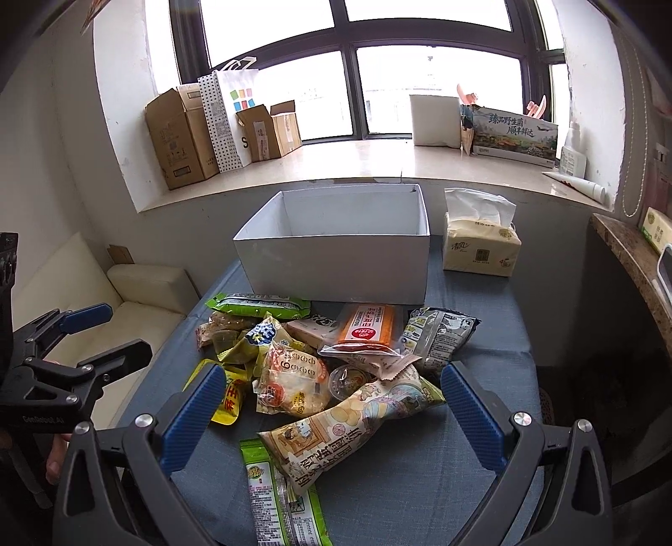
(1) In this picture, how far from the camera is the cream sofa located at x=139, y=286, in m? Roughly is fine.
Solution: Around 0.88 m.
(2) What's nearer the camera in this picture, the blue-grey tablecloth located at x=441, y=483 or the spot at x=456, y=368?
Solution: Going with the spot at x=456, y=368.
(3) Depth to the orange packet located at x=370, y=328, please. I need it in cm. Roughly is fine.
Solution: About 29 cm.
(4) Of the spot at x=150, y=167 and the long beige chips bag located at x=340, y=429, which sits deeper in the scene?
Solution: My answer is the spot at x=150, y=167.
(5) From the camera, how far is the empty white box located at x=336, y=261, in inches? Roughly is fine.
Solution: About 14 in.
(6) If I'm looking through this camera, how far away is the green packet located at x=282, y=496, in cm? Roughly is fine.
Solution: About 19 cm from the camera.
